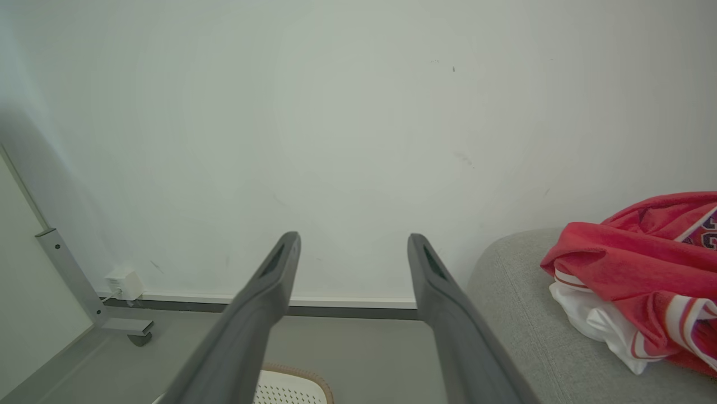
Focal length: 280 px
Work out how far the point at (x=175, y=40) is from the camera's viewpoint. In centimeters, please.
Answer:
Roughly 53.8cm from the viewpoint.
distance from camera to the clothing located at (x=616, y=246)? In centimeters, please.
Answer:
About 23.7cm.
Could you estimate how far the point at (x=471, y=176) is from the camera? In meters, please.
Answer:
Roughly 0.550m.
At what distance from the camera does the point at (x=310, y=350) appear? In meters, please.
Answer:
About 0.699m from the camera.
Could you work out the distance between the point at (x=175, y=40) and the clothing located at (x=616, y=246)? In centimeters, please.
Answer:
I get 77.8cm.
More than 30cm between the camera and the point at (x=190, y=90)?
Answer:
yes
